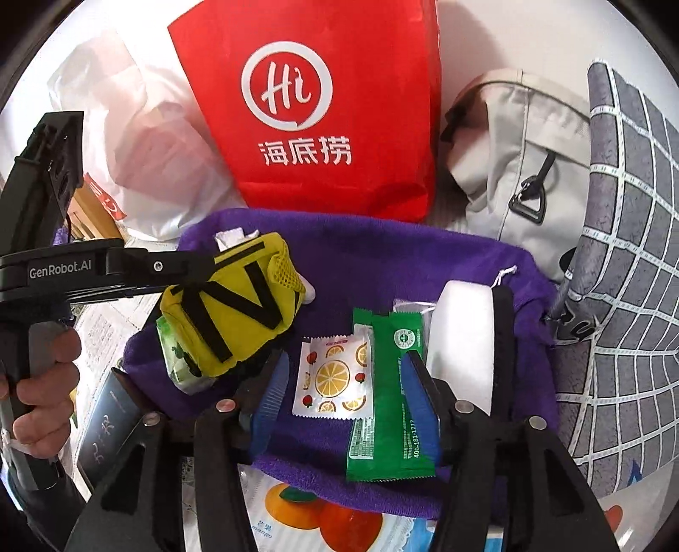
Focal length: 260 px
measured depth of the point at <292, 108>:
7.0 inches
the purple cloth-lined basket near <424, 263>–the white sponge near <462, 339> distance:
4.3 inches
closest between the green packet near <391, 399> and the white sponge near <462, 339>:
the white sponge
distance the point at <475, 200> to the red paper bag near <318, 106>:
6.6 inches
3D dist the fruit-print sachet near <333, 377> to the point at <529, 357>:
5.4 inches
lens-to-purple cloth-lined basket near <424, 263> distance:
8.7 inches
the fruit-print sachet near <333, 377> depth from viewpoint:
6.8 inches
